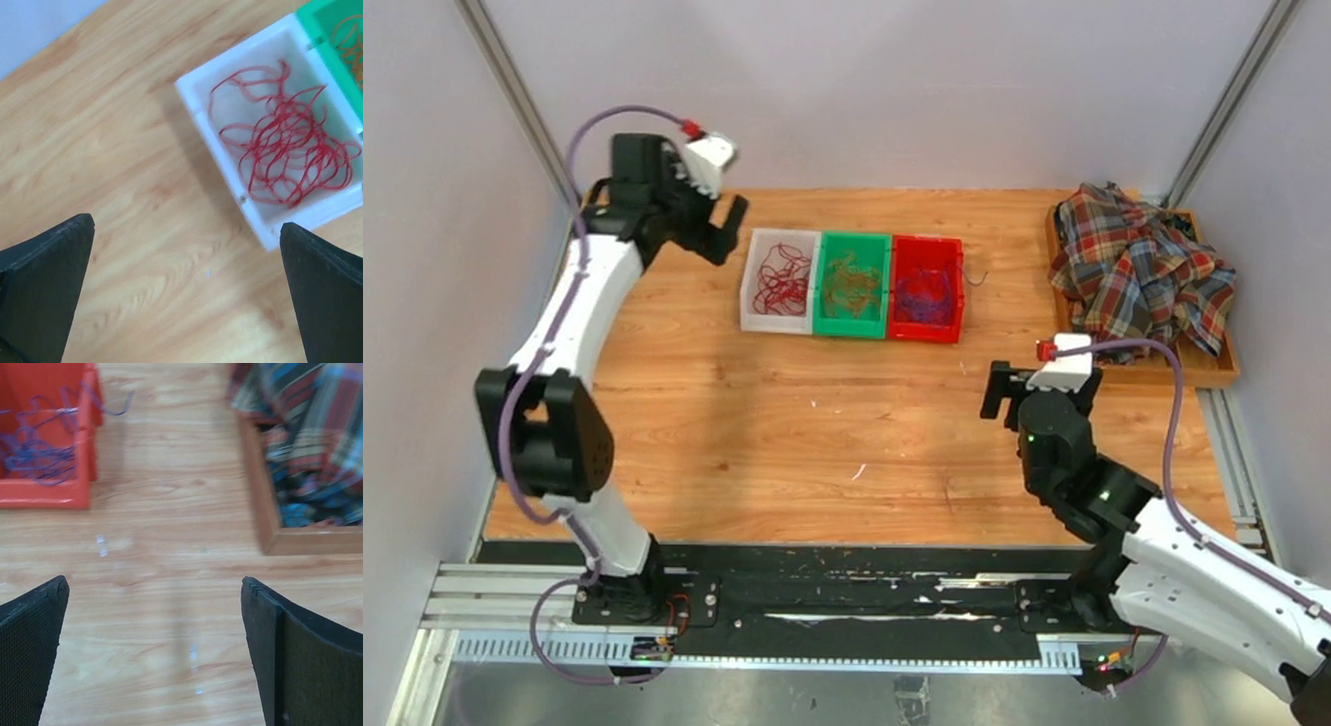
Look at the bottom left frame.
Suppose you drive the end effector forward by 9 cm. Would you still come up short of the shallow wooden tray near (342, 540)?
yes
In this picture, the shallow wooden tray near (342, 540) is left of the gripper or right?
right
